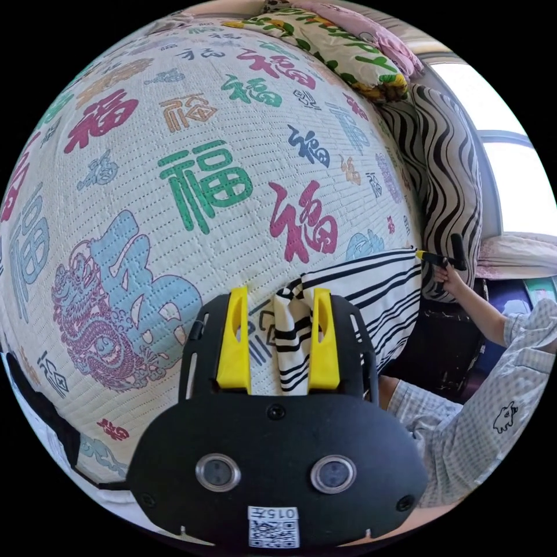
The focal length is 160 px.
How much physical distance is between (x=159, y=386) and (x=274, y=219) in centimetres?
23.5

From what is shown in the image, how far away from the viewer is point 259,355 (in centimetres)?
18.8

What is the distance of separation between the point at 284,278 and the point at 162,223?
0.149m

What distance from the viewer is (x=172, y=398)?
135mm

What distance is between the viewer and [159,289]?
0.131 metres

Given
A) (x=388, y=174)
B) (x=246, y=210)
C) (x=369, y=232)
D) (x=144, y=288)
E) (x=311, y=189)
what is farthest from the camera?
(x=388, y=174)

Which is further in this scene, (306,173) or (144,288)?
(306,173)

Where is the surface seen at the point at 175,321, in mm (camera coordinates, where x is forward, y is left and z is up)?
(139, 105, -37)

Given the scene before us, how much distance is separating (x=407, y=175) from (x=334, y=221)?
70.2 cm

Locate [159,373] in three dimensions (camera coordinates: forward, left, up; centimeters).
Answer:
(12.8, 13.1, -9.6)

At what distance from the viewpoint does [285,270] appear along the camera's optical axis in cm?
19.7

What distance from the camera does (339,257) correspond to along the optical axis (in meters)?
0.241

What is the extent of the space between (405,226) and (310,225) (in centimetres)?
42.7

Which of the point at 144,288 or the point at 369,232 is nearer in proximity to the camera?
the point at 144,288

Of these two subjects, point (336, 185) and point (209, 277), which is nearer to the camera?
point (209, 277)

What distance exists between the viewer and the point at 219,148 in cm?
14.1

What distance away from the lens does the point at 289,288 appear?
0.641 feet

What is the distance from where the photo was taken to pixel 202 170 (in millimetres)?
139

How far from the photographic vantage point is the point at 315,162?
0.206 metres

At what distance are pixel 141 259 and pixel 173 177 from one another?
9.0cm

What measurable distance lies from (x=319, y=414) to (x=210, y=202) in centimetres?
18.9

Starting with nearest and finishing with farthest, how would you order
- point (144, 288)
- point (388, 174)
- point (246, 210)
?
point (144, 288) < point (246, 210) < point (388, 174)

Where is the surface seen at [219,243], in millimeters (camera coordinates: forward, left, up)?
(158, 64, 42)
